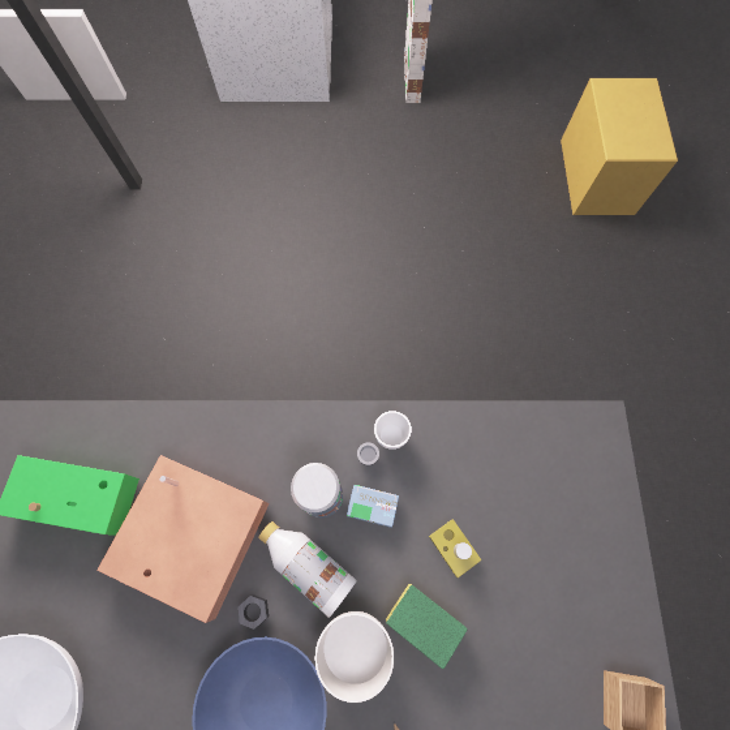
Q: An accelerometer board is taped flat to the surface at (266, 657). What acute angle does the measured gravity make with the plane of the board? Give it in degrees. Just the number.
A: 52
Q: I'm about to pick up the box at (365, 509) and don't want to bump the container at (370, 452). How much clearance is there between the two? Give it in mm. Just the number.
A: 35
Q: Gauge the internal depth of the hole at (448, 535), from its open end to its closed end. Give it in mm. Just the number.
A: 10
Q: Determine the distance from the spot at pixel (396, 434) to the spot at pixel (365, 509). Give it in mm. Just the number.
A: 130
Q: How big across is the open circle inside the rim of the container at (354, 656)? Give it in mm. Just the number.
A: 97
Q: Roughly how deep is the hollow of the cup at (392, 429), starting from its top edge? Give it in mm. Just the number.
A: 46
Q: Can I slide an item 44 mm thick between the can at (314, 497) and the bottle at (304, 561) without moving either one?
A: Nope.
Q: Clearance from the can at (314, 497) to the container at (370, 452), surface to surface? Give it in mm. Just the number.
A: 46
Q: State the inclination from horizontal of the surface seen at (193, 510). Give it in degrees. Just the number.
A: 0
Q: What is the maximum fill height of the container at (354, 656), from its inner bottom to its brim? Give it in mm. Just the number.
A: 68
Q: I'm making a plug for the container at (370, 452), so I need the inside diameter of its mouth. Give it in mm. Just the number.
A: 26
